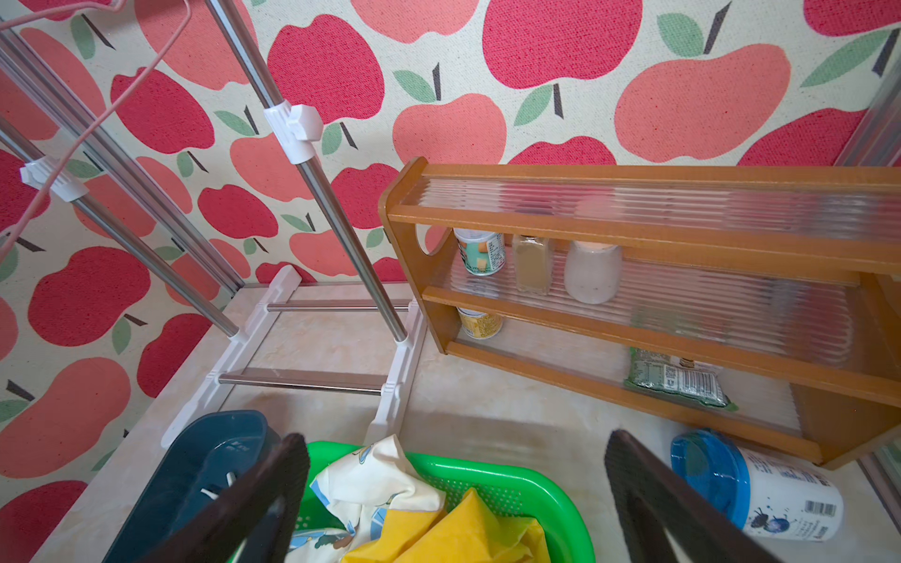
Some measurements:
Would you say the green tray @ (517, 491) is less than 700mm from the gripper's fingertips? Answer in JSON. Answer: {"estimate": true}
